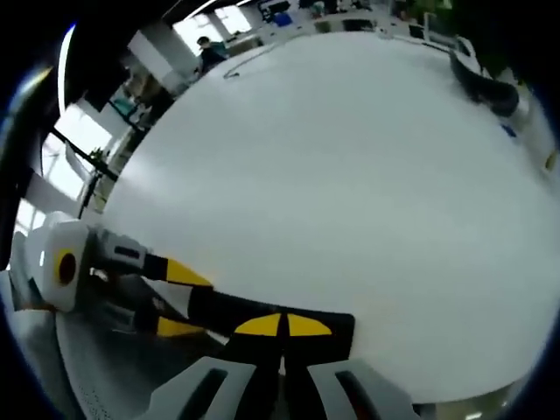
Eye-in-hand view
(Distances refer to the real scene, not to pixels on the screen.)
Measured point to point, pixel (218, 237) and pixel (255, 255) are 5.5cm apart.
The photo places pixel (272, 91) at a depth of 30.6cm.
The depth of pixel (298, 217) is 17.4cm.
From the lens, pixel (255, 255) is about 17.4cm away.
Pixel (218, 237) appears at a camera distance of 20.0cm.
